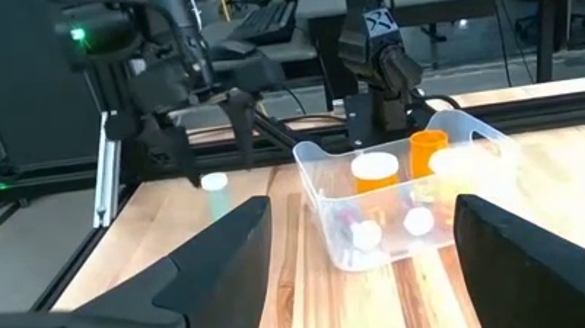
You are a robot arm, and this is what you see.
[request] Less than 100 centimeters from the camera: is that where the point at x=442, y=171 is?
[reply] Yes
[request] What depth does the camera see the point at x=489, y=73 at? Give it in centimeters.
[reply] 331.8
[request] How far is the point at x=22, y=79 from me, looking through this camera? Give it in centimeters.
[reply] 245.6
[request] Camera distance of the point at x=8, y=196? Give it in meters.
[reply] 0.699
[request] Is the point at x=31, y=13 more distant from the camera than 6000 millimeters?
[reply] No
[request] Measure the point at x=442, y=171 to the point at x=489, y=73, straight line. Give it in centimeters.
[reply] 324.7
